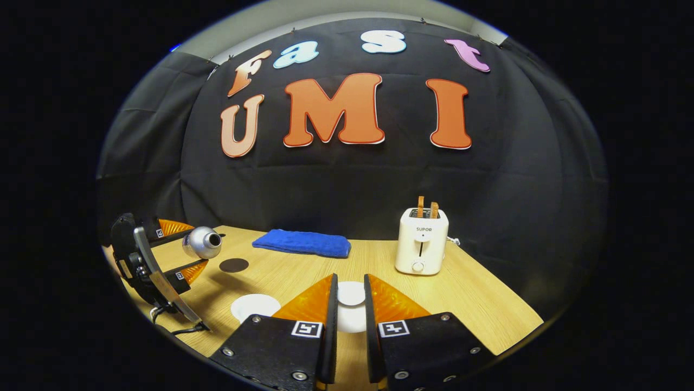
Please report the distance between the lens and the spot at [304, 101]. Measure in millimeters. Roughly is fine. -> 557
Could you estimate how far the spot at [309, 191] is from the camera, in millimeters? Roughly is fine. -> 664
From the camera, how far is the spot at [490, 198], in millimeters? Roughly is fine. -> 473
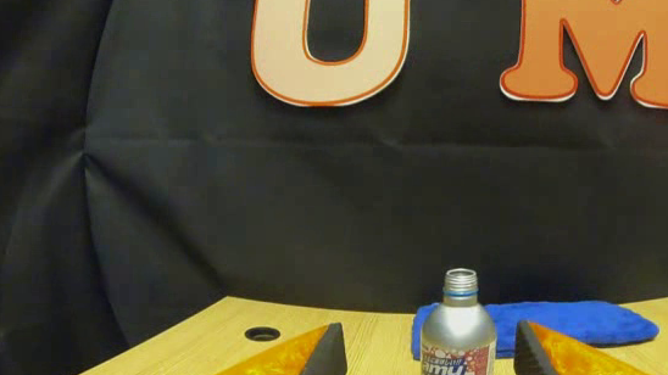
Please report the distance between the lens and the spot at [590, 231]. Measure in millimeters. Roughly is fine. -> 506
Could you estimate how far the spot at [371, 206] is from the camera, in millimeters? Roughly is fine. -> 577
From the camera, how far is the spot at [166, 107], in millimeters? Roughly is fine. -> 636
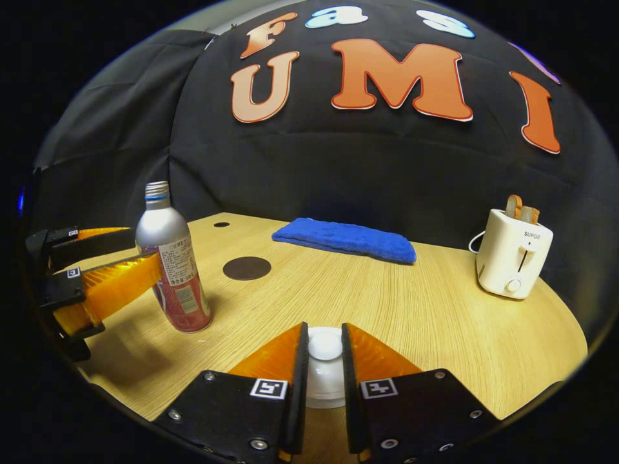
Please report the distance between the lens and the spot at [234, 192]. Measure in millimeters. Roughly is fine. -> 816
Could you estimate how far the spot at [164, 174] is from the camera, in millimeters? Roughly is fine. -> 790
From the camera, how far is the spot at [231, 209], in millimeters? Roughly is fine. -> 870
